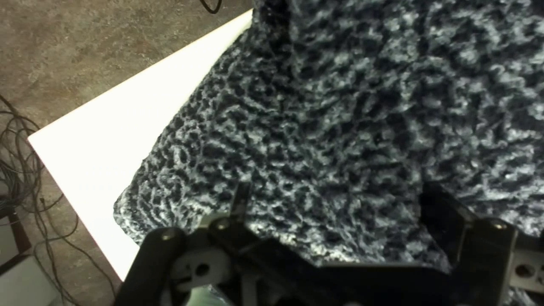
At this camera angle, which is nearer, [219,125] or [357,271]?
[357,271]

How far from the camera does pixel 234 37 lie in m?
0.295

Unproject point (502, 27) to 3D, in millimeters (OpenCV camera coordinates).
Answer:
(100, -55, 137)

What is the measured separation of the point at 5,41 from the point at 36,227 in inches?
37.27

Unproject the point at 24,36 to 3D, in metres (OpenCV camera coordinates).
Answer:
(-1.018, -0.480, 1.274)

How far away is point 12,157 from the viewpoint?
1.527 m

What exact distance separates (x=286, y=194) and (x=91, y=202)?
348mm

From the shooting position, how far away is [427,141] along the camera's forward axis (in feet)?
0.475

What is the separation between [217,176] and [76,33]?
53.03 inches

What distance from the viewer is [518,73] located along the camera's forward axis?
0.445 feet

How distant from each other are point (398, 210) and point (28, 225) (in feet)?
6.837

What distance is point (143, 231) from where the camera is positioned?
1.044ft

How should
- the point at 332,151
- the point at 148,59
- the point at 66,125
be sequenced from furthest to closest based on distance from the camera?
the point at 148,59 > the point at 66,125 > the point at 332,151

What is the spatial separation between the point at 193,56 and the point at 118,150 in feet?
0.516

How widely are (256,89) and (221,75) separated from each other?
0.083 meters

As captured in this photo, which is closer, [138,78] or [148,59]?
[138,78]

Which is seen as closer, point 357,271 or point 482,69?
point 357,271

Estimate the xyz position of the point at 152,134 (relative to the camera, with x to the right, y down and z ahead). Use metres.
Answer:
(-0.139, -0.022, 0.356)

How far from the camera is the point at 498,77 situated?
0.452ft

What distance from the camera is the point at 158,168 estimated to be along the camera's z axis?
29.6cm

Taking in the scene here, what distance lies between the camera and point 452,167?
0.145 meters

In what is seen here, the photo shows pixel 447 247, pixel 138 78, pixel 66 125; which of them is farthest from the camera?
pixel 66 125

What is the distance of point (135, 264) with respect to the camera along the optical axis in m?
0.094
